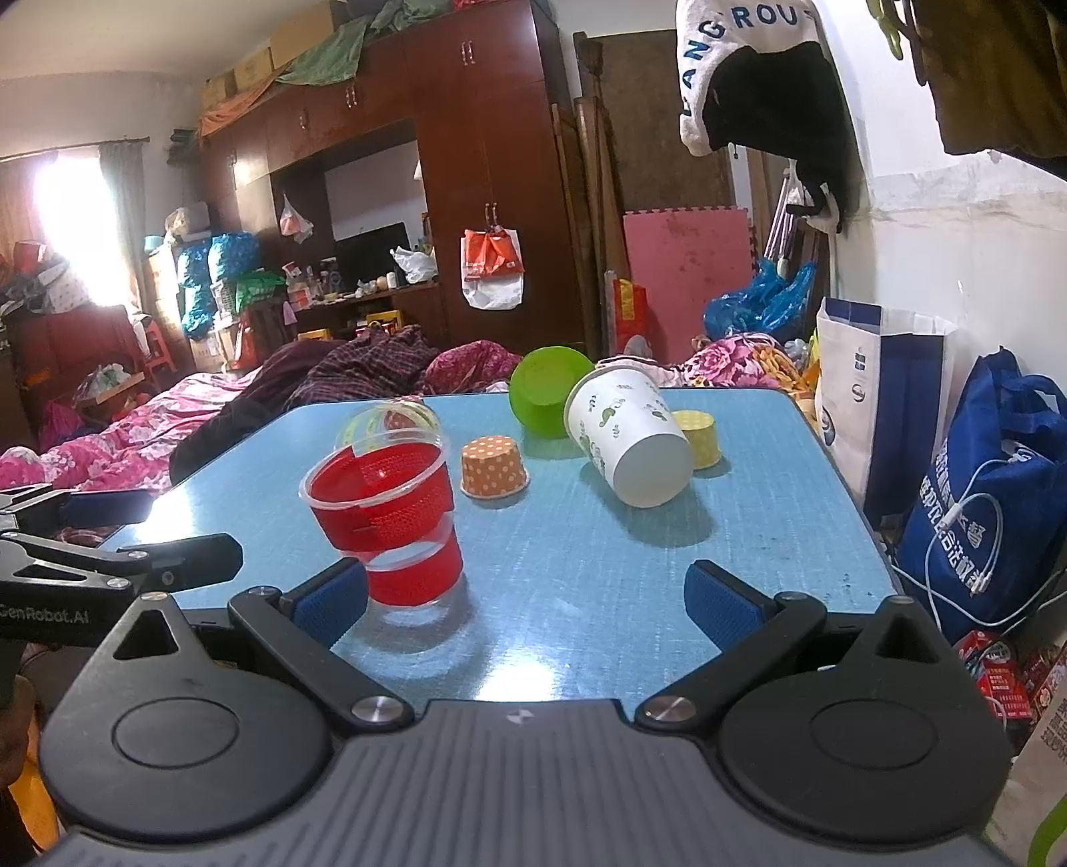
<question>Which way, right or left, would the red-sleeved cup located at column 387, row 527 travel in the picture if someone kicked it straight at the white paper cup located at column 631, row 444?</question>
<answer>Right.</answer>
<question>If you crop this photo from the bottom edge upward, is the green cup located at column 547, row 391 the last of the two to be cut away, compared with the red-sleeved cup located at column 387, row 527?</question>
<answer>Yes.</answer>
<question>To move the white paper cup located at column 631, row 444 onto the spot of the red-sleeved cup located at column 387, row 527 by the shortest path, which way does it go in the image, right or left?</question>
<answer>Left.</answer>
